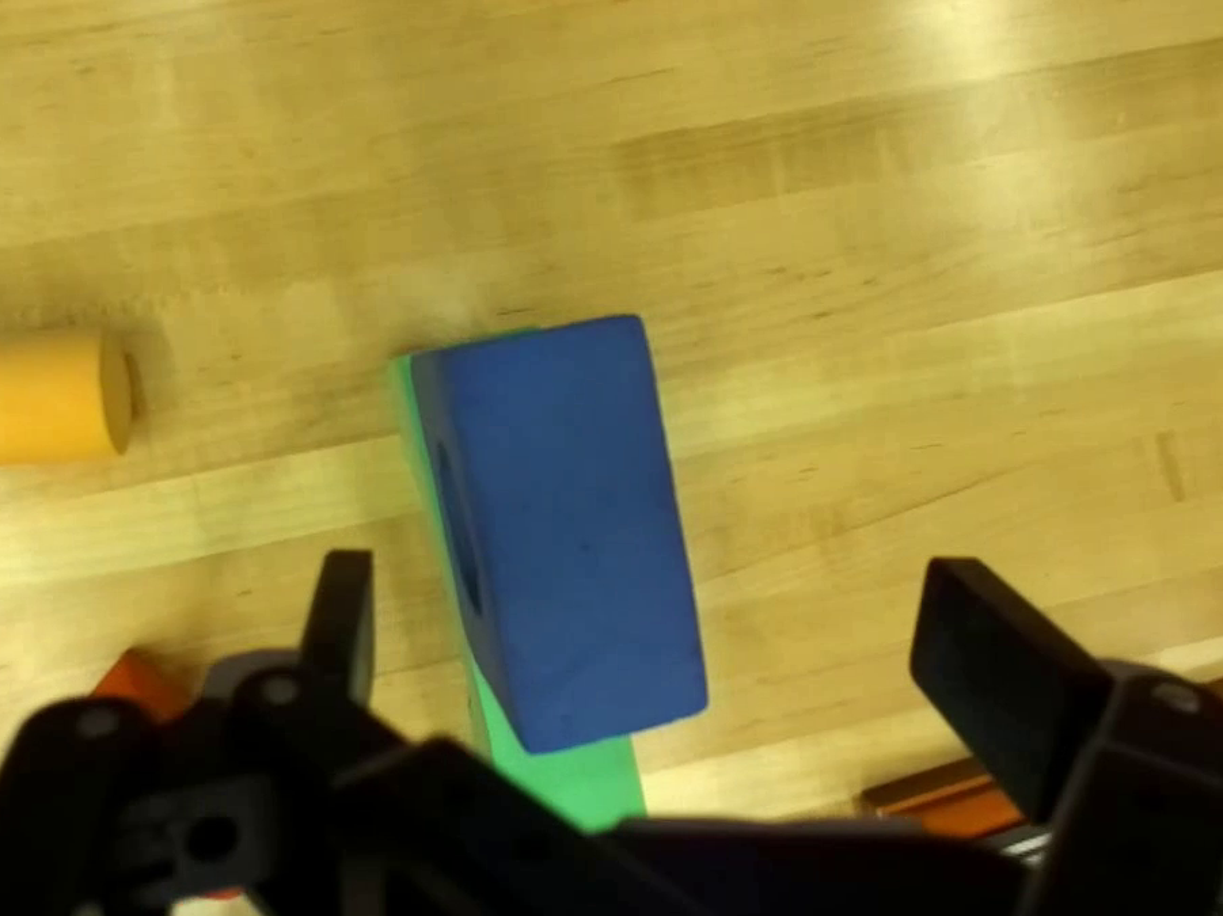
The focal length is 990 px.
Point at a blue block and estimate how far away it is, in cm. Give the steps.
Position in the image: (540, 421)
Edges: (523, 332), (604, 737)
Apparent size = √((604 - 523)² + (737 - 332)²) = 413 px
Actual size ≈ 7.4 cm
Distance from the camera = focal length × actual size / apparent size = 990 × 7.4 / 413 = 17.7 cm
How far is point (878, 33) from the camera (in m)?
0.329
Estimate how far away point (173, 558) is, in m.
0.315
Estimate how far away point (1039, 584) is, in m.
0.355
